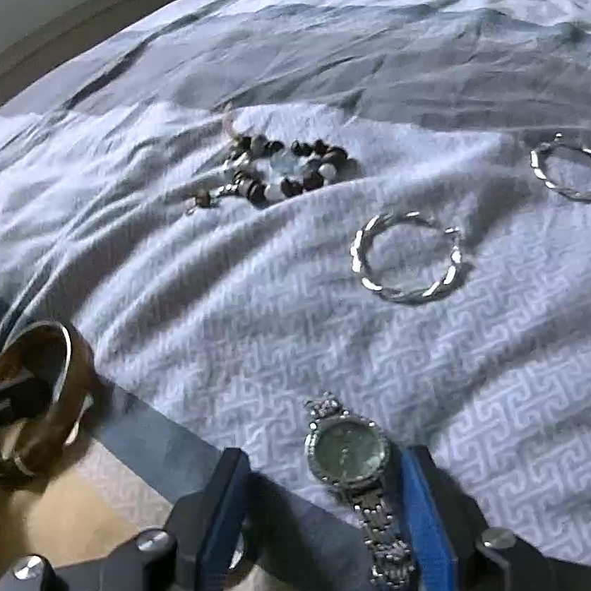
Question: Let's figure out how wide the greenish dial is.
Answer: About 0.8 inches

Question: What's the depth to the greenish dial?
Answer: About 4.6 inches

